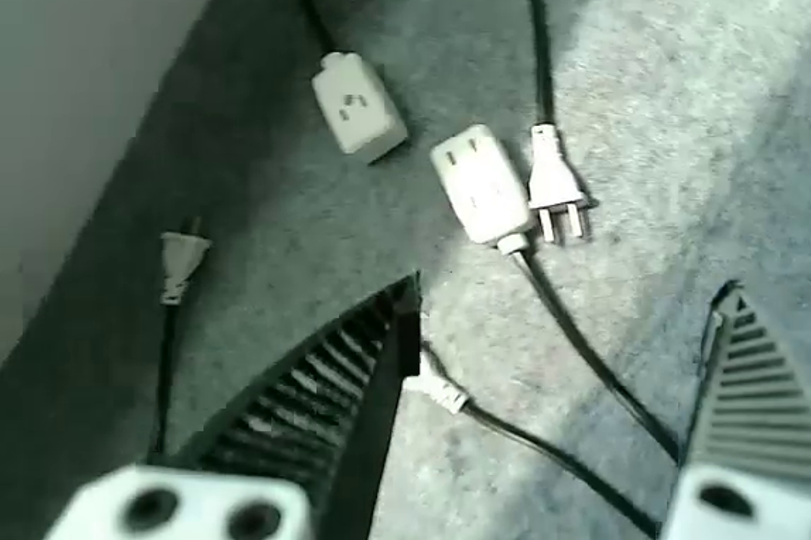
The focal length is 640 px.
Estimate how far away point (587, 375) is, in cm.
26.5
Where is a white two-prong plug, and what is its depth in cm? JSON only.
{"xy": [554, 190], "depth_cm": 27.2}
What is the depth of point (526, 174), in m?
0.287
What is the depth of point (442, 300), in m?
0.292
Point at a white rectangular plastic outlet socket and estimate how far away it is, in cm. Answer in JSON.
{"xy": [482, 183], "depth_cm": 27.4}
